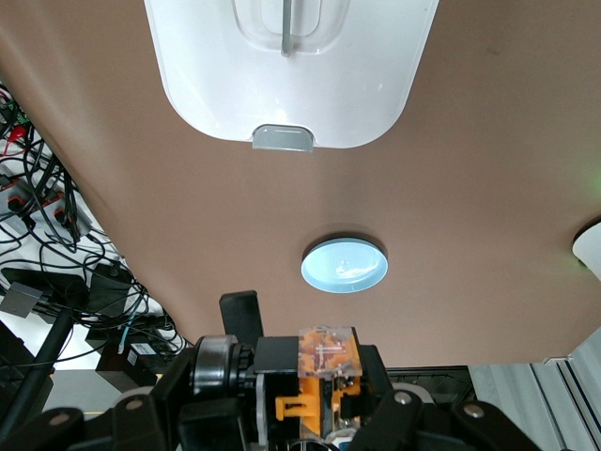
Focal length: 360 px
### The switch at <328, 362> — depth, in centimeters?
13.7 cm

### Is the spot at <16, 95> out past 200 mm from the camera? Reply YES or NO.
YES

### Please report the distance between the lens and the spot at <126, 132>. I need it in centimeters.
55.5 cm

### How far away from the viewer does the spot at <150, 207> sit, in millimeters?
672 mm

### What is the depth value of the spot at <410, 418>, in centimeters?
10.0 cm

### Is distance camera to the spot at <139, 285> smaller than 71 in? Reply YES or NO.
YES

